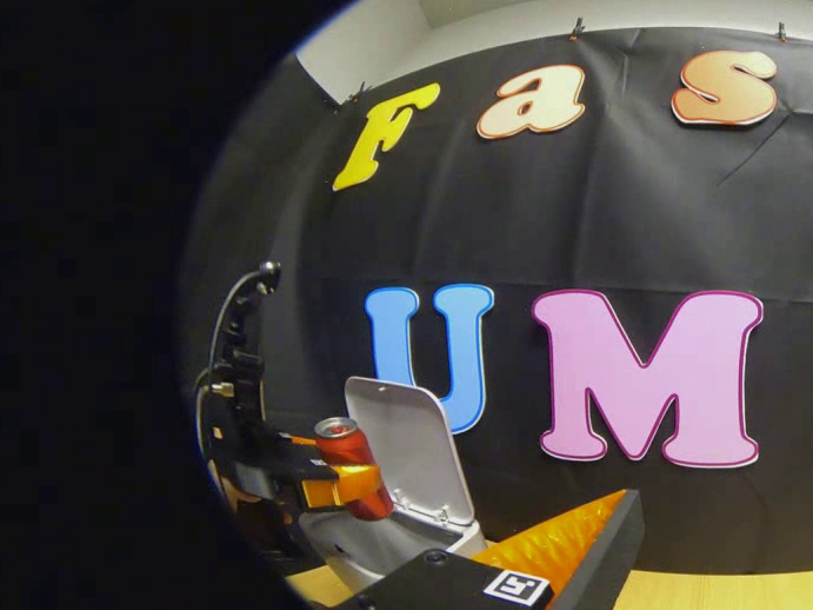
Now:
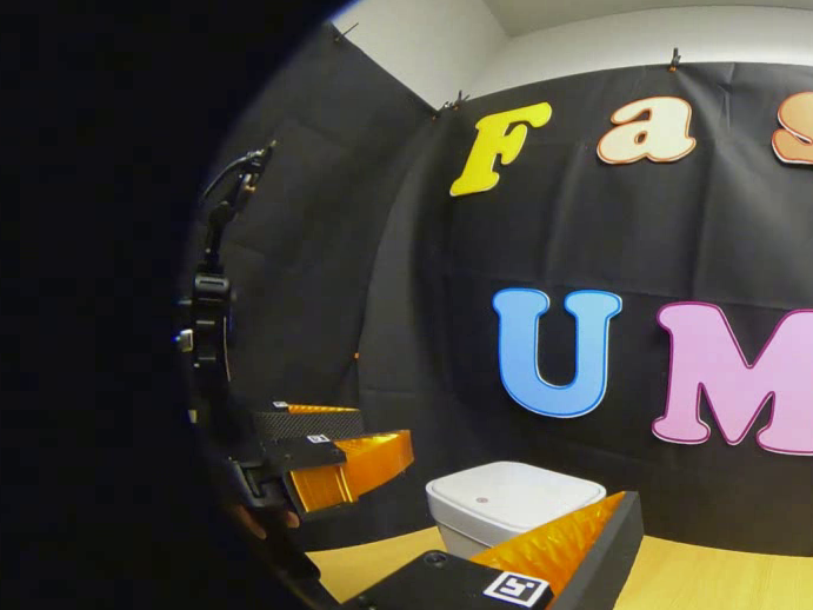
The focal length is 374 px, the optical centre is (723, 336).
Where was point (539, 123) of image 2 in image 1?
[425, 104]
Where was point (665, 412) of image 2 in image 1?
[552, 425]
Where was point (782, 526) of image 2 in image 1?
[712, 545]
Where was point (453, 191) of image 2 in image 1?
[335, 186]
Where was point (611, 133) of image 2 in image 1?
[494, 107]
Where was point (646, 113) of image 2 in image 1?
[535, 83]
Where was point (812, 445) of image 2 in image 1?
[730, 455]
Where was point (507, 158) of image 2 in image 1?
[388, 144]
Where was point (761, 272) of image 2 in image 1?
[654, 249]
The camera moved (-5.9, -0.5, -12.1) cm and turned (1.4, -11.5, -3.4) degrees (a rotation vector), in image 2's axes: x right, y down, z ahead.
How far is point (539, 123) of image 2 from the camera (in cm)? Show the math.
Same point in image 1: (425, 104)
Lens distortion: too large to triangulate
Estimated depth ~ 68.7 cm
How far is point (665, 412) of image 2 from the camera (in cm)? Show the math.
Same point in image 1: (552, 425)
Lens distortion: too large to triangulate
Estimated depth ~ 70.8 cm
